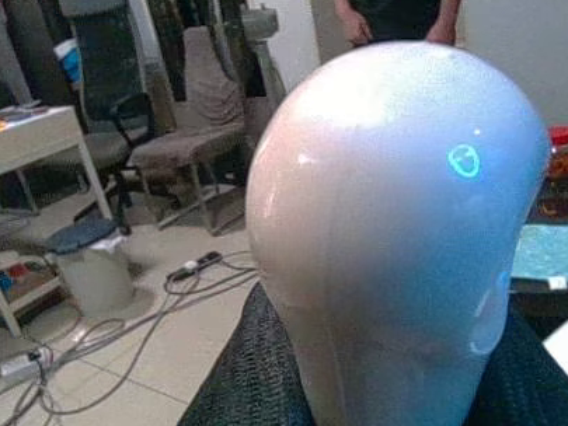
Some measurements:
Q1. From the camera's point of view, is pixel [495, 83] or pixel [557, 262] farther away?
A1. pixel [557, 262]

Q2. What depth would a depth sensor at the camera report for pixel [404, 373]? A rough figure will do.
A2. 6 centimetres

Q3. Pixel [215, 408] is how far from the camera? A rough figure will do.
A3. 6 centimetres

